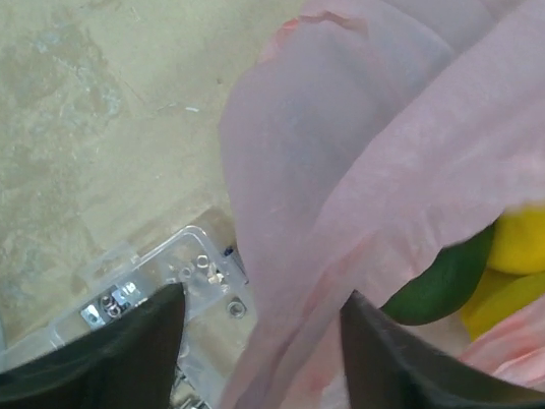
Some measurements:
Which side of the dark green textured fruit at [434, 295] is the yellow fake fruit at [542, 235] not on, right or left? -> Left.
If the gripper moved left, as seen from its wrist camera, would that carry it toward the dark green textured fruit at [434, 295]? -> No.
